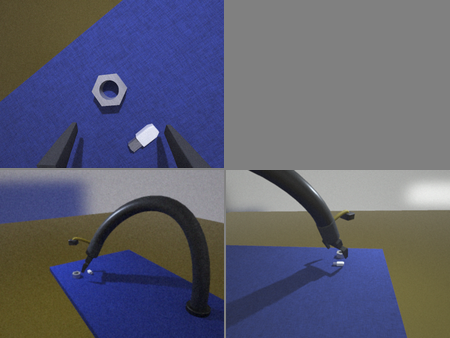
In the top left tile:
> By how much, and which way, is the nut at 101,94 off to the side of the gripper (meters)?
0.024 m to the left
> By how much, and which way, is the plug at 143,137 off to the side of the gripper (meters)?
0.030 m to the right
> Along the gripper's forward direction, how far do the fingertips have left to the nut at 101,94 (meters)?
0.035 m
